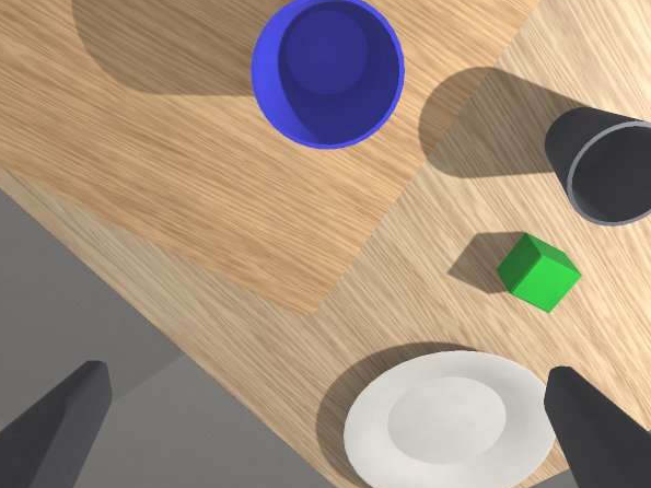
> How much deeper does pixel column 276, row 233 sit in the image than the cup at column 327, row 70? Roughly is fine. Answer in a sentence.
It's 0.06 m deeper.
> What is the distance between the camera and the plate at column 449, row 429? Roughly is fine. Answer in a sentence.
The depth is 0.57 m.
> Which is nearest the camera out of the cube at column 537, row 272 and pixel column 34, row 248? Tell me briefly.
The cube at column 537, row 272, I think.
